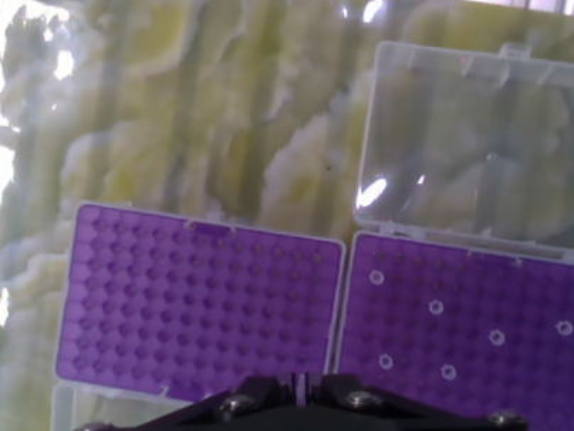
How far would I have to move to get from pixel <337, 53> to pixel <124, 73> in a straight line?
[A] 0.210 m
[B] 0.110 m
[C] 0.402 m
[B] 0.110 m
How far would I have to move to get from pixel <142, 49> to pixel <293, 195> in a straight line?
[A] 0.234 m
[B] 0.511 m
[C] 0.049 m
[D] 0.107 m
[D] 0.107 m
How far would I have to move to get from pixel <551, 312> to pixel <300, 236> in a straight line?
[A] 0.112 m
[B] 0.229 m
[A] 0.112 m
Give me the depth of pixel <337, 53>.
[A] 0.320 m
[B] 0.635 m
[A] 0.320 m
